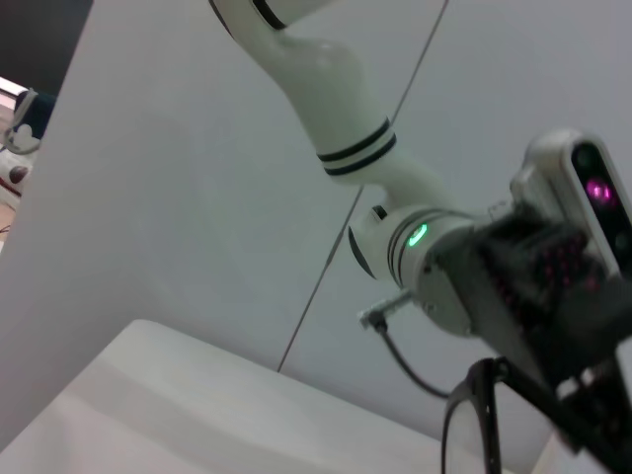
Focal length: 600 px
1. From the spot at pixel (187, 285), how far is the spot at pixel (190, 432), in centimetres?
24.6
2. Given 30 cm, is the spot at pixel (145, 428) nearer the camera than that? True or false?
false
3. The spot at pixel (187, 285) nearer to the lens than the spot at pixel (190, 432)? True or false?
false
4. Let me know the depth of the spot at pixel (29, 383). Use centimetres.
73.7
5. What's the distance from my viewpoint to the spot at pixel (298, 147), in centimetres?
72.3
6. Now find how far the spot at pixel (298, 147) is from the spot at pixel (29, 383). Use centimetres.
43.7
